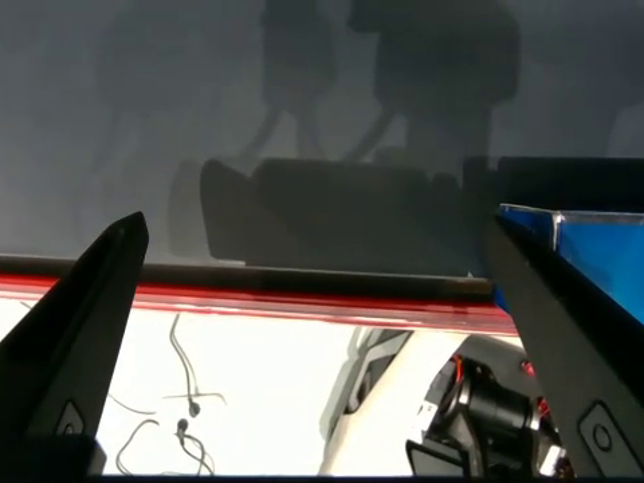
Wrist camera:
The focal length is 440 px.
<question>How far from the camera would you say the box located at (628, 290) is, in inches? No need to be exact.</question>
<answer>It's 5 in away.</answer>
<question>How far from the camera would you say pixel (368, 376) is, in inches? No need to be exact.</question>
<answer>It's 38 in away.</answer>
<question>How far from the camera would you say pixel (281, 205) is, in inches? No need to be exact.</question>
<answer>It's 7 in away.</answer>
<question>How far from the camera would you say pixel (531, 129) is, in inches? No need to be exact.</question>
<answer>It's 7 in away.</answer>
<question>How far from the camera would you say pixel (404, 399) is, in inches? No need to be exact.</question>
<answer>It's 37 in away.</answer>
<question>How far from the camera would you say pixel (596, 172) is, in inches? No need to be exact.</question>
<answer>It's 7 in away.</answer>
